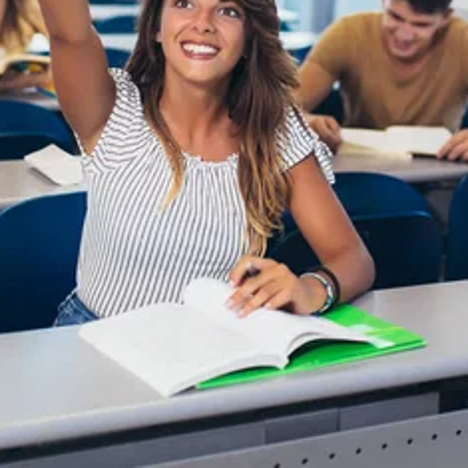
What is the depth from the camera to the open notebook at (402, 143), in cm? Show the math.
Edges: (341, 139), (449, 139)
Physical size across the line of sight ≈ 30.0 cm
Apparent size = 449 - 341 = 108 px
Focal length ≈ 1120 px
Distance from the camera = focal length · physical size / apparent size = 1120 · 30.0 / 108 = 311.1 cm
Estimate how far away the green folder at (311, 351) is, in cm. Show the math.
Edges: (197, 384), (424, 338)
Physical size across the line of sight ≈ 31.6 cm
Apparent size = √((424 - 197)² + (384 - 338)²) = 232 px
Distance from the camera = focal length · physical size / apparent size = 1120 · 31.6 / 232 = 152.6 cm
